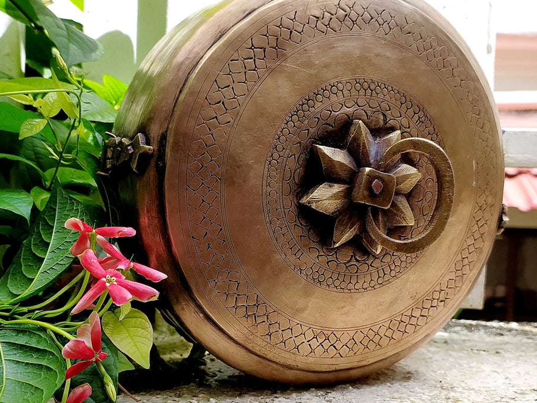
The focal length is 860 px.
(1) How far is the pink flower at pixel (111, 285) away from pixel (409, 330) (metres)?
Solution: around 0.228 m
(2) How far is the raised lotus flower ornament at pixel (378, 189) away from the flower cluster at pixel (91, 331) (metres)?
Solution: around 0.201 m
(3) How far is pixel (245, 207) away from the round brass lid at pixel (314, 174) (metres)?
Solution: around 0.055 m
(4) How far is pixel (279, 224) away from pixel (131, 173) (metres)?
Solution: around 0.098 m
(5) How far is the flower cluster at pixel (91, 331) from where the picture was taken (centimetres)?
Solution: around 45.5 cm
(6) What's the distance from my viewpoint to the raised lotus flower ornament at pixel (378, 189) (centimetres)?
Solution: around 54.3 cm
